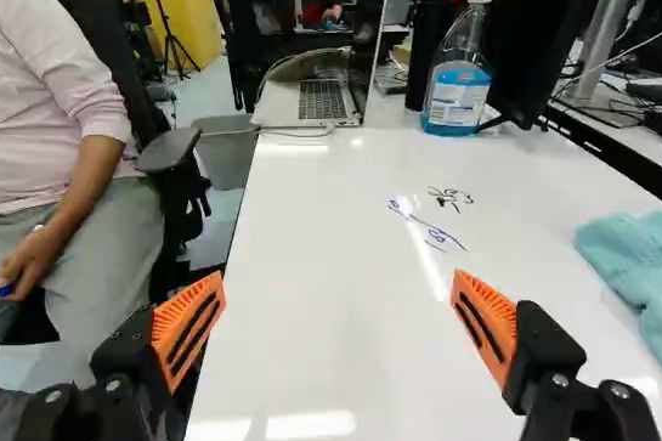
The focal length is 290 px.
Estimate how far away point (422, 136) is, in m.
0.563
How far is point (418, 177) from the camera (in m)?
0.446
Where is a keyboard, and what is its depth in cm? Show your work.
Position in the image: (320, 97)
Edges: (299, 101), (343, 99)
Apparent size = √((343 − 299)² + (101 − 99)²) = 44 px
Physical size ≈ 10.1 cm
Depth = focal length × physical size ÷ apparent size = 290 × 10.1 ÷ 44 = 66.6 cm
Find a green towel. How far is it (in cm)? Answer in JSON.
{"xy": [655, 258], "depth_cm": 28.6}
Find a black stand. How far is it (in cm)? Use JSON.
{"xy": [171, 40], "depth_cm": 319.3}
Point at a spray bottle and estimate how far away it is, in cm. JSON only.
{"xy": [460, 75], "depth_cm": 49.9}
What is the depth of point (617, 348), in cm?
23.8
